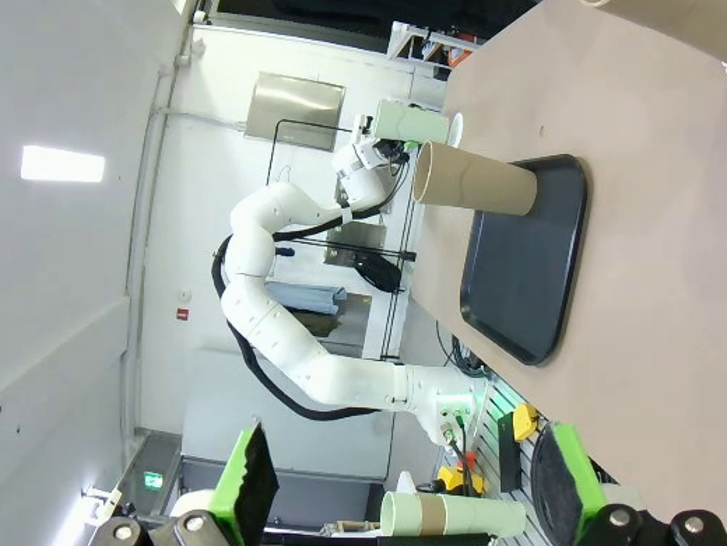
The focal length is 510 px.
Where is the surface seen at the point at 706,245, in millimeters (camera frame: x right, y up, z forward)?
(273, 25, 341)

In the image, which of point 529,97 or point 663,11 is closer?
point 663,11

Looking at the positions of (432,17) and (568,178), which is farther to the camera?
(432,17)

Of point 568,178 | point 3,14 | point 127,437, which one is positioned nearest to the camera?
point 568,178

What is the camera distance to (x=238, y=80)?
422.4 centimetres

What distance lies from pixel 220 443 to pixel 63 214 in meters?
2.59

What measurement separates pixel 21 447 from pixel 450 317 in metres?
2.78

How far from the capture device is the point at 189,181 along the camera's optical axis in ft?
14.01

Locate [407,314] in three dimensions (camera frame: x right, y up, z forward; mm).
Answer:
(398, -374, 4586)

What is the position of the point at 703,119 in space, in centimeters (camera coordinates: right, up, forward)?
(28.9, 13.6, 35.4)

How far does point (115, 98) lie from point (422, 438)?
3425mm

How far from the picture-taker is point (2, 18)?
1766 millimetres

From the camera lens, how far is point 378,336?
4645mm

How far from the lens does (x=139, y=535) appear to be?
0.303 ft

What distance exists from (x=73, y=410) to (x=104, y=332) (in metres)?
0.66

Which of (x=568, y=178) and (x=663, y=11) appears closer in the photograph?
(x=663, y=11)

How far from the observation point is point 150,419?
4461mm

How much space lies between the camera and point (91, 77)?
284.1 centimetres

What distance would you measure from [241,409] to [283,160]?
225.5 centimetres

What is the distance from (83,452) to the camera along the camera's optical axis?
3.37 m

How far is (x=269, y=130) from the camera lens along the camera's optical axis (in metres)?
4.28

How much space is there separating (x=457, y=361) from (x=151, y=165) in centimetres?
371.9

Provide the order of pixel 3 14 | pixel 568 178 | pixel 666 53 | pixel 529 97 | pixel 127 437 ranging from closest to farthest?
1. pixel 666 53
2. pixel 568 178
3. pixel 529 97
4. pixel 3 14
5. pixel 127 437
